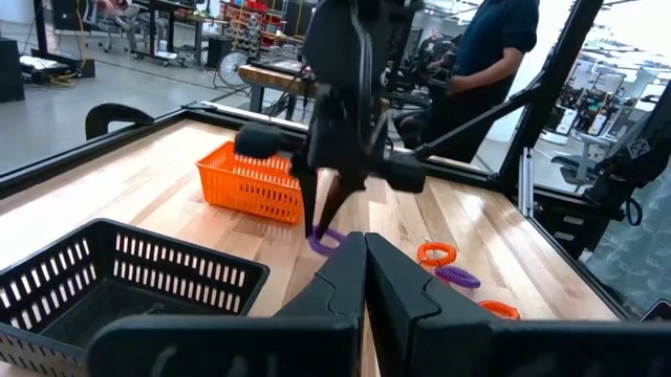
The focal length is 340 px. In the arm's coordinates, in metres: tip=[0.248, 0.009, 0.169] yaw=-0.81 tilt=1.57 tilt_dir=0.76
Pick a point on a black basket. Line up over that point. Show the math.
Black basket: at (115, 271)
Spot straight below the gripper: below the picture
Error right in the picture ≈ -0.176 m
Error up in the picture ≈ 0.154 m
Picture right, in the arm's axes = (cos(yaw), sin(yaw)) = (cos(-0.81), sin(-0.81)) = (0.689, -0.724)
Picture up, in the arm's axes = (-sin(yaw), cos(yaw)) = (0.724, 0.689)
Move = error right * picture right + error up * picture up = -0.176 * (0.689, -0.724) + 0.154 * (0.724, 0.689) = (-0.010, 0.234) m
Target = tip + move = (0.248, 0.009) + (-0.010, 0.234) = (0.238, 0.243) m
Distance to move = sqrt((-0.010)^2 + 0.234^2) = 0.234 m
Already lined up (within 0.02 m)? 0.234 >= 0.02, so no
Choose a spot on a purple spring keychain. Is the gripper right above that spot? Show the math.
Purple spring keychain: at (451, 272)
Spot straight below the gripper: below the picture
Error right in the picture ≈ 0.157 m
Error up in the picture ≈ 0.249 m
Picture right, in the arm's axes = (cos(yaw), sin(yaw)) = (cos(-0.81), sin(-0.81)) = (0.689, -0.724)
Picture up, in the arm's axes = (-sin(yaw), cos(yaw)) = (0.724, 0.689)
Move = error right * picture right + error up * picture up = 0.157 * (0.689, -0.724) + 0.249 * (0.724, 0.689) = (0.288, 0.058) m
Target = tip + move = (0.248, 0.009) + (0.288, 0.058) = (0.536, 0.067) m
Distance to move = sqrt(0.288^2 + 0.058^2) = 0.294 m
Lined up (within 0.02 m)? 0.294 >= 0.02, so no
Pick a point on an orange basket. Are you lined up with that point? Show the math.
Orange basket: at (250, 186)
Spot straight below the gripper: below the picture
Error right in the picture ≈ -0.101 m
Error up in the picture ≈ 0.303 m
Picture right, in the arm's axes = (cos(yaw), sin(yaw)) = (cos(-0.81), sin(-0.81)) = (0.689, -0.724)
Picture up, in the arm's axes = (-sin(yaw), cos(yaw)) = (0.724, 0.689)
Move = error right * picture right + error up * picture up = -0.101 * (0.689, -0.724) + 0.303 * (0.724, 0.689) = (0.150, 0.282) m
Target = tip + move = (0.248, 0.009) + (0.150, 0.282) = (0.398, 0.291) m
Distance to move = sqrt(0.150^2 + 0.282^2) = 0.319 m
Lined up (within 0.02 m)? 0.319 >= 0.02, so no
